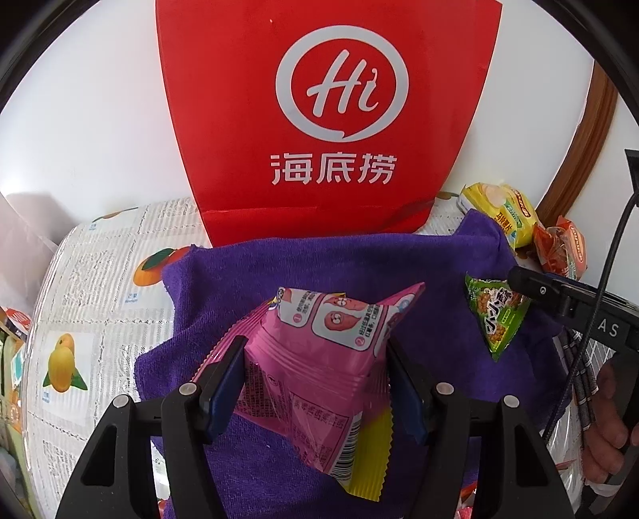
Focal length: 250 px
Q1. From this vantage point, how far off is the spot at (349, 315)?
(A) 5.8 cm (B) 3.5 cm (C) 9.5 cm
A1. C

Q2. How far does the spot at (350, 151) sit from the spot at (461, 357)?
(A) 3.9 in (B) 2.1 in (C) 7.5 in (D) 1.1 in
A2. C

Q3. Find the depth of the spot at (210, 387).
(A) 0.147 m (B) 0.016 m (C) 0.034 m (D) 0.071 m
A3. D

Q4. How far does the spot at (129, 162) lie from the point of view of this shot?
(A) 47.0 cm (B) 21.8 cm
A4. B

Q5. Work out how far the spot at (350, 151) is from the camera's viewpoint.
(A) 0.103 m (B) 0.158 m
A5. B

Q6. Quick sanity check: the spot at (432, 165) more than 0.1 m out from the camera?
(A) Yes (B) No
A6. A

